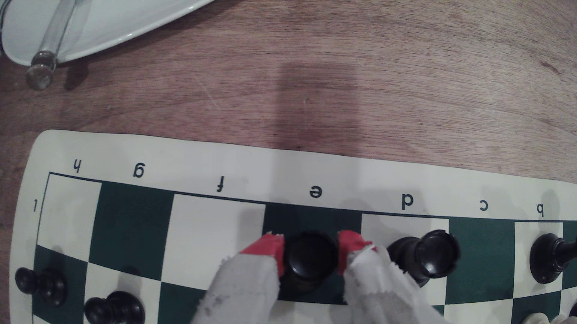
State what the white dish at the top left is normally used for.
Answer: A plate like that is normally used for holding or serving food.
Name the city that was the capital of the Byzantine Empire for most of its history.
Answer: Constantinople
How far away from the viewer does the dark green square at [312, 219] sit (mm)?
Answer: 140 millimetres
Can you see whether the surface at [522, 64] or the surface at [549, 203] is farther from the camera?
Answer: the surface at [522, 64]
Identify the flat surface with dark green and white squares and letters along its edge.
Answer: It is a chessboard.
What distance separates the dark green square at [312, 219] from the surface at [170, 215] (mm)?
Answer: 56 millimetres
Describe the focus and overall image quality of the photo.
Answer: The image is a little soft and grainy, but the main objects are still clear enough to make out.
